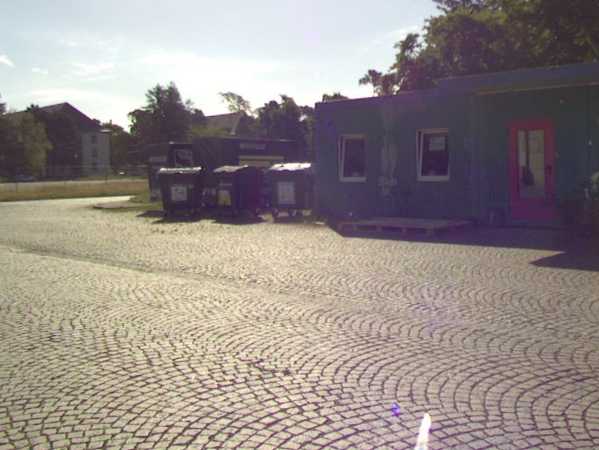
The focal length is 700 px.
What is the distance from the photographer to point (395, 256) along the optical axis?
11.2 m

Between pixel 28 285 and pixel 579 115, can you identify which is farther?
pixel 579 115

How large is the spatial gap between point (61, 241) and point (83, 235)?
4.15ft

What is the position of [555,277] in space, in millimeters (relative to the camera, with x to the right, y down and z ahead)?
(3248, 642, 8783)

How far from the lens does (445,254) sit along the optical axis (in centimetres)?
1113

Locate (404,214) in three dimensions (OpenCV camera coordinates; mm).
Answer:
(2487, -237, 16403)

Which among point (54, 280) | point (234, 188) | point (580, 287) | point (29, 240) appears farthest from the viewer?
point (234, 188)

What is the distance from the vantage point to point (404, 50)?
3929cm

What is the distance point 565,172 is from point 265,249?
6.05m

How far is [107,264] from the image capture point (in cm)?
1242

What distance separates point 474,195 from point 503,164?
3.15 feet

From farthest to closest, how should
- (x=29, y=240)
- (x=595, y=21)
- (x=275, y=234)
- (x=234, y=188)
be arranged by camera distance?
(x=595, y=21) → (x=234, y=188) → (x=29, y=240) → (x=275, y=234)

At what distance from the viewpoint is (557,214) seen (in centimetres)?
1371

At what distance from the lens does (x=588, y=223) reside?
13.1 metres

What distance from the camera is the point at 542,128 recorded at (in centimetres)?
1377

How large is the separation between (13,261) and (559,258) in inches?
368

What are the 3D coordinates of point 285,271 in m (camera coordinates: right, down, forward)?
(-0.19, 0.65, 10.32)

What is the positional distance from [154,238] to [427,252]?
23.0ft

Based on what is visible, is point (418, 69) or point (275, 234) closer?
point (275, 234)

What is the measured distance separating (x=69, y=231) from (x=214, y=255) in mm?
7359

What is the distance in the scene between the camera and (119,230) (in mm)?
18461

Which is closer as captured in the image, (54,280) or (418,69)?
(54,280)

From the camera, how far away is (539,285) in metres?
8.24
